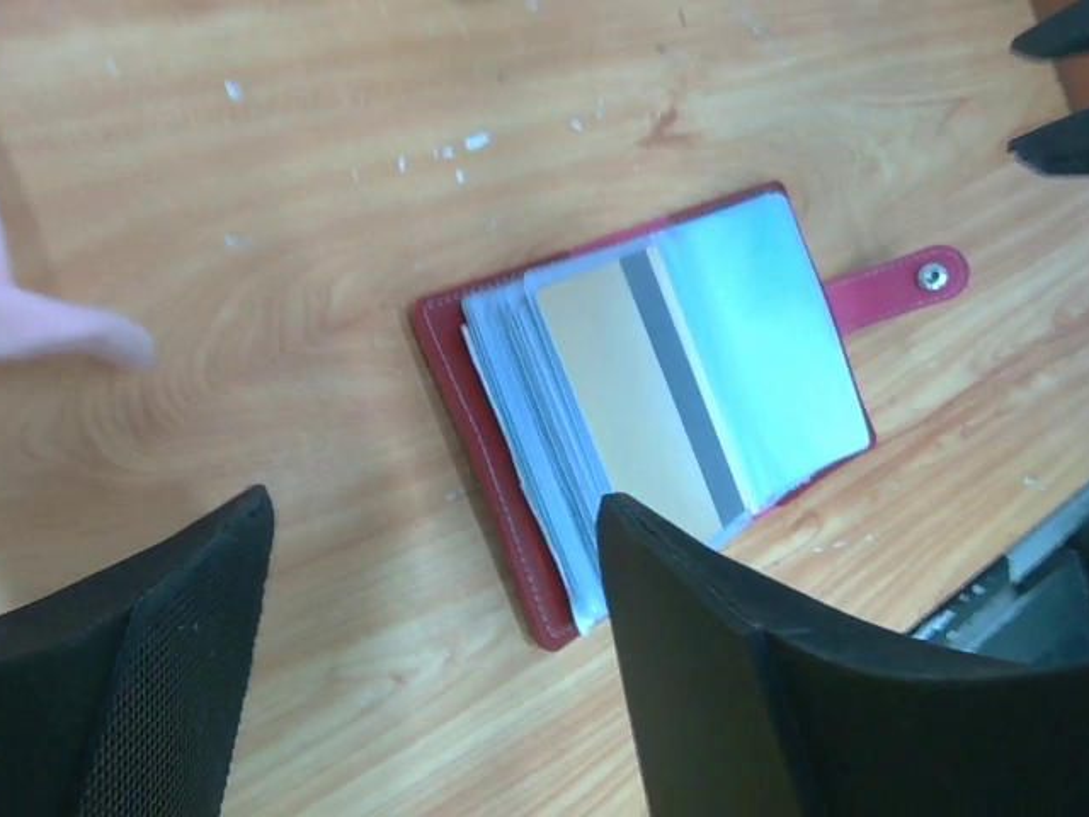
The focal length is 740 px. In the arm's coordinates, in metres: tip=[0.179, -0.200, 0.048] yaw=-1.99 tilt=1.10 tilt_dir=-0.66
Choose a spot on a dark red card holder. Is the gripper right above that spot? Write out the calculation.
Dark red card holder: pixel (923, 279)
Going straight down, the gripper lands at: (365, 514)
Error right in the picture ≈ 0.205 m
Error up in the picture ≈ 0.092 m
Picture right, in the arm's axes = (cos(yaw), sin(yaw)) = (cos(-1.99), sin(-1.99)) = (-0.407, -0.913)
Picture up, in the arm's axes = (-sin(yaw), cos(yaw)) = (0.913, -0.407)
Move = error right × picture right + error up × picture up = 0.205 × (-0.407, -0.913) + 0.092 × (0.913, -0.407) = (0.001, -0.225) m
Goal = tip + move = (0.179, -0.200) + (0.001, -0.225) = (0.180, -0.425) m
Length of the move = √(0.001² + (-0.225)²) = 0.225 m
Lined up (within 0.02 m)? 0.225 ≥ 0.02, so no
